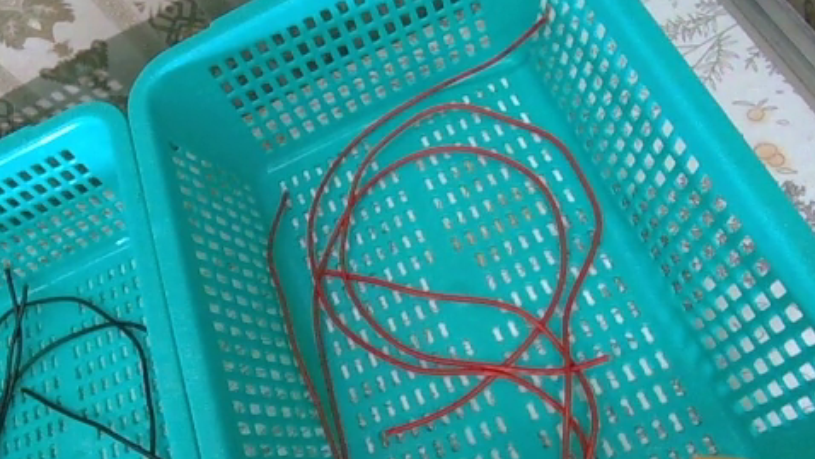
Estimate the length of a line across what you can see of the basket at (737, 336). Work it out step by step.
Physical span ≈ 26.7 cm
Opposite edges: (181, 360), (802, 222)
Apparent span = √((802 − 181)² + (360 − 222)²) = 636 px
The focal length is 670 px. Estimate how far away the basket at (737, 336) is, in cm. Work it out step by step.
Depth = focal length × physical span / apparent span = 670 × 26.7 / 636 = 28.1 cm
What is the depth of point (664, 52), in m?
0.298
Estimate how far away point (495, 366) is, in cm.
36.4
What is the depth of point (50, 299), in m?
0.470
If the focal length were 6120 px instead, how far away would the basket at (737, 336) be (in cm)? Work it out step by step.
Depth = focal length × physical span / apparent span = 6120 × 26.7 / 636 = 256.9 cm
